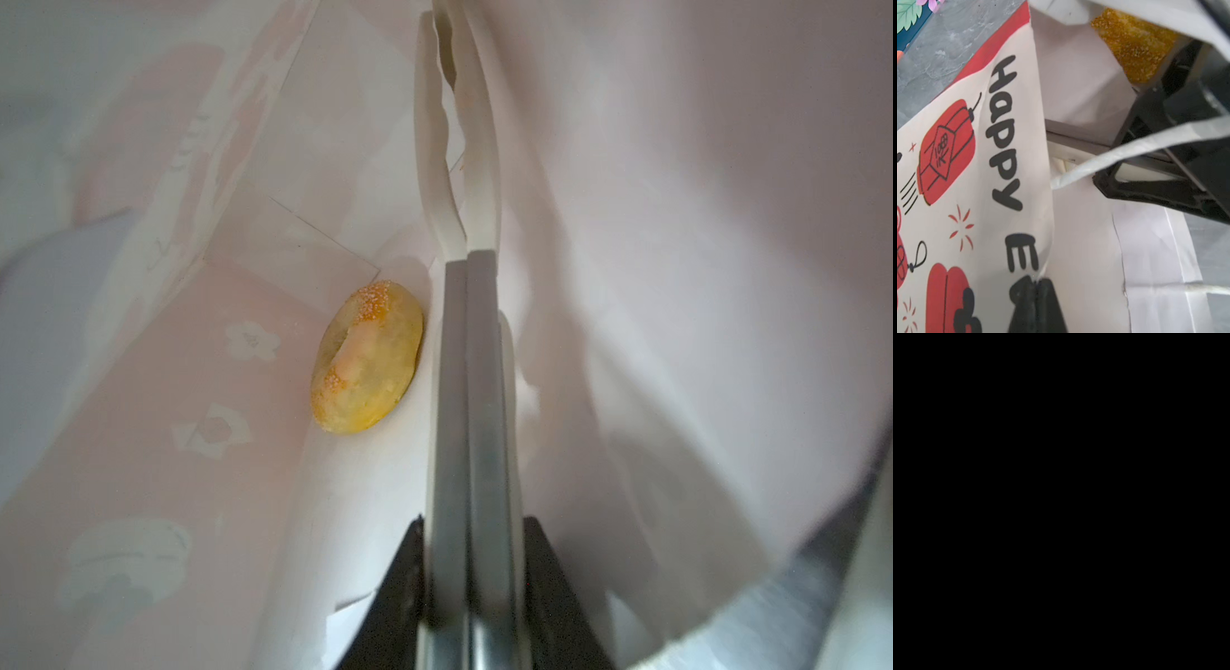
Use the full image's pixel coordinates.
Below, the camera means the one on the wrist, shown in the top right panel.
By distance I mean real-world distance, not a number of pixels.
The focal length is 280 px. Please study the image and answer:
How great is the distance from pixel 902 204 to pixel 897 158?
0.127 ft

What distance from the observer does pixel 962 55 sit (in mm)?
400

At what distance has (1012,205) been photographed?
109mm

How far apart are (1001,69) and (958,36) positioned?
13.63 inches

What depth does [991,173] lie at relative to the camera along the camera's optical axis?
12.0cm

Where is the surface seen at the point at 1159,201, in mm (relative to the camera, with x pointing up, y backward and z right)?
(-17, -154, 50)

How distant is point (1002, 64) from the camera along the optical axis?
130 millimetres

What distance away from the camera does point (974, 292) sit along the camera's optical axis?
11.2 cm

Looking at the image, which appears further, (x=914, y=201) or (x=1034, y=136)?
(x=914, y=201)

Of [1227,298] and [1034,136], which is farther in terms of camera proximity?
[1227,298]

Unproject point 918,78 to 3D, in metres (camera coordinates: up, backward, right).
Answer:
(0.136, -0.427, -0.242)

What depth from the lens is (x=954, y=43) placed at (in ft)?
1.345

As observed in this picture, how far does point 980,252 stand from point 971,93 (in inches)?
3.15

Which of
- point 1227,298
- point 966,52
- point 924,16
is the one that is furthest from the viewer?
point 924,16

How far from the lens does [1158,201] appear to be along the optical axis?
154 millimetres

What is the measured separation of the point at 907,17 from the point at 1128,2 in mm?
504

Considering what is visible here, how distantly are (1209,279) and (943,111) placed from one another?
0.241m

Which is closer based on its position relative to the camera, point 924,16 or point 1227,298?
point 1227,298

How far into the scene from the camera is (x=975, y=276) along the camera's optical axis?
114mm

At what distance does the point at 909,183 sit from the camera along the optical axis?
0.604 feet

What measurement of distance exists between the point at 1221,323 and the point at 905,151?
27.4 cm

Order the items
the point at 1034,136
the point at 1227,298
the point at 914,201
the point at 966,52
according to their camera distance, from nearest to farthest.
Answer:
1. the point at 1034,136
2. the point at 914,201
3. the point at 1227,298
4. the point at 966,52

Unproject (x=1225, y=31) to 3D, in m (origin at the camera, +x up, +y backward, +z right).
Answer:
(0.040, -0.088, 0.050)
